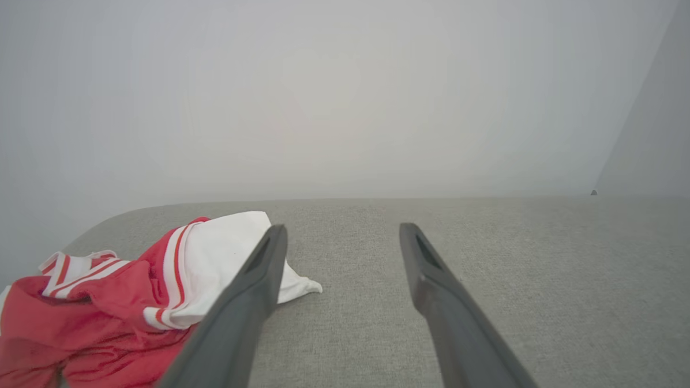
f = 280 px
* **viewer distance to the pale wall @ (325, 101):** 487 mm
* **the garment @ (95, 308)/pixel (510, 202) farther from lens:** Pixel (510, 202)
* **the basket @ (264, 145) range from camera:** Basket not found
